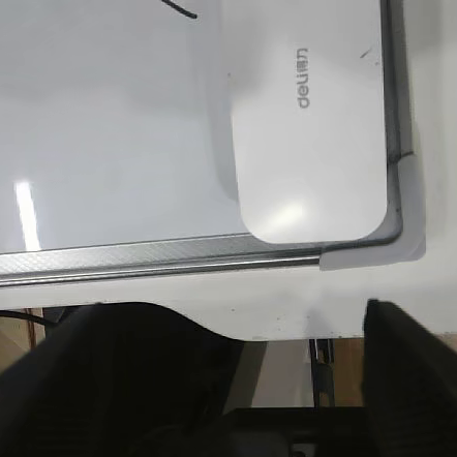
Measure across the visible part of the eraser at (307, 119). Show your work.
Physical size: about 6.1 cm
Opposite edges: (231, 123), (384, 116)
Apparent size = sqrt((384 - 231)^2 + (123 - 116)^2) = 153 px
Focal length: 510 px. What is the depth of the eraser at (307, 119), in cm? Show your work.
Distance = focal length * physical size / apparent size = 510 * 6.1 / 153 = 20.3 cm
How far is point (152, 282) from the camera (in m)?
0.273
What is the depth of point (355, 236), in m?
0.215
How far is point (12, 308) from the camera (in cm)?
28.4
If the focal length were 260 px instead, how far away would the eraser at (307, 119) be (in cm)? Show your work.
Distance = focal length * physical size / apparent size = 260 * 6.1 / 153 = 10.4 cm
